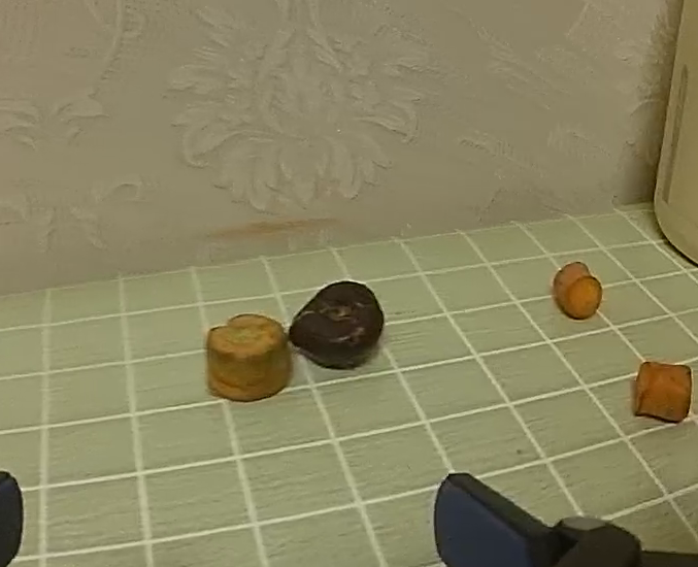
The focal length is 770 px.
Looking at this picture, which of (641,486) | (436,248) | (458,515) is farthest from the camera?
(436,248)

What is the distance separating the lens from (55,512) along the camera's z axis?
0.256 m

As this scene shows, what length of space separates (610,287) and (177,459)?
0.785ft

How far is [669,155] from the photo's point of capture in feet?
1.360

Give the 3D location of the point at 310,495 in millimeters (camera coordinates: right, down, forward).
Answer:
(-13, 76, 270)

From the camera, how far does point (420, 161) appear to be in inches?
17.16

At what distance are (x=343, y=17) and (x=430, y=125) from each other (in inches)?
3.21

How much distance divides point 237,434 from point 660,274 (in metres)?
0.251

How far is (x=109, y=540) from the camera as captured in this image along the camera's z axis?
9.76 inches

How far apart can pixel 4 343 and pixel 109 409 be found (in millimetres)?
75

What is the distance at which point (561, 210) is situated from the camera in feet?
1.585

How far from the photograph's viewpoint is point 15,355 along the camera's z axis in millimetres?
331

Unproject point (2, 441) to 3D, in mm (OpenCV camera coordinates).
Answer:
(-139, 65, 285)

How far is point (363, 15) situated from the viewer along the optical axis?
15.14 inches

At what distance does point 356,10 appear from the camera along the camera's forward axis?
15.07 inches

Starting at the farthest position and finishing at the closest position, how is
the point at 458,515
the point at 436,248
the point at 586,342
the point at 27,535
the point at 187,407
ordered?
1. the point at 436,248
2. the point at 586,342
3. the point at 187,407
4. the point at 27,535
5. the point at 458,515

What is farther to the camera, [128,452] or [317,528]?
[128,452]

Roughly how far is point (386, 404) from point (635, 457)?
10.5 centimetres

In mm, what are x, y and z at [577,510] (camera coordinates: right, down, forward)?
(85, 81, 264)

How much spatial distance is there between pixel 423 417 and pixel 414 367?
3.2 centimetres

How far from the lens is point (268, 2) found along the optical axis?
0.366m

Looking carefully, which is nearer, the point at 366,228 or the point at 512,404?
the point at 512,404
